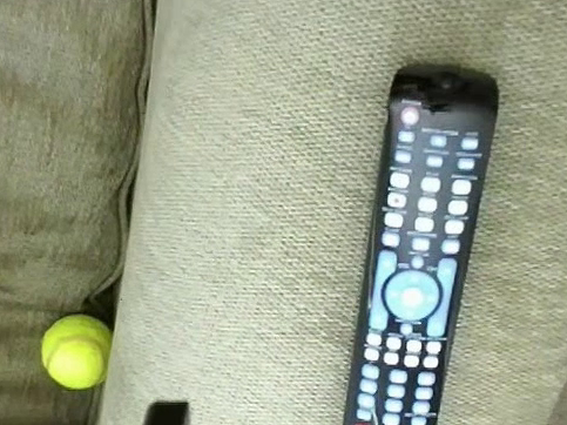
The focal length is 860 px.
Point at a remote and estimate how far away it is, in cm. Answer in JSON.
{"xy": [443, 99], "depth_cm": 38.3}
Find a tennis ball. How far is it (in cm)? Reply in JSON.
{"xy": [78, 337], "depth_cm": 74.7}
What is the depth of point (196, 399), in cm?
52.0
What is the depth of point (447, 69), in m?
0.389
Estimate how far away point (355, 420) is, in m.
0.457
